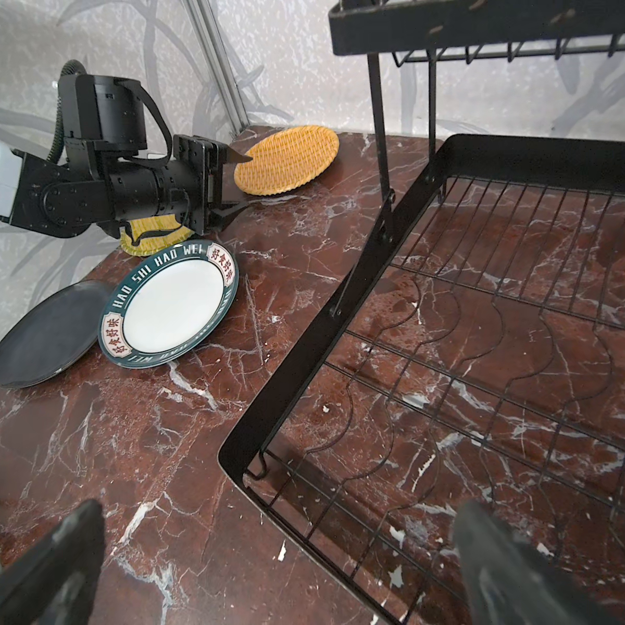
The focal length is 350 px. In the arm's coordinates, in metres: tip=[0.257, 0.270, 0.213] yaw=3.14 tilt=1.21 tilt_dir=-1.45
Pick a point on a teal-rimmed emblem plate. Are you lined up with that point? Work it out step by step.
Teal-rimmed emblem plate: pixel (168, 304)
Spot straight below the gripper: (373, 598)
Error right in the image ≈ -0.221 m
Error up in the image ≈ 0.303 m
Image right, in the arm's axes = (cos(yaw), sin(yaw)) = (cos(3.14), sin(3.14)) = (-1.000, 0.002)
Image up, in the arm's axes = (-sin(yaw), cos(yaw)) = (-0.002, -1.000)
Move = error right × image right + error up × image up = -0.221 × (-1.000, 0.002) + 0.303 × (-0.002, -1.000) = (0.220, -0.303) m
Goal = tip + move = (0.257, 0.270) + (0.220, -0.303) = (0.477, -0.033) m
Distance to move = √(0.220² + (-0.303)²) = 0.374 m
Lined up (within 0.02 m)? 0.374 ≥ 0.02, so no
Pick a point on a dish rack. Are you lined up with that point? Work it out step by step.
Dish rack: pixel (539, 359)
Spot straight below the gripper: (373, 598)
Error right in the image ≈ 0.164 m
Error up in the image ≈ 0.147 m
Image right, in the arm's axes = (cos(yaw), sin(yaw)) = (cos(3.14), sin(3.14)) = (-1.000, 0.002)
Image up, in the arm's axes = (-sin(yaw), cos(yaw)) = (-0.002, -1.000)
Move = error right × image right + error up × image up = 0.164 × (-1.000, 0.002) + 0.147 × (-0.002, -1.000) = (-0.164, -0.147) m
Goal = tip + move = (0.257, 0.270) + (-0.164, -0.147) = (0.093, 0.123) m
Distance to move = √((-0.164)² + (-0.147)²) = 0.220 m
Lined up (within 0.02 m)? 0.220 ≥ 0.02, so no
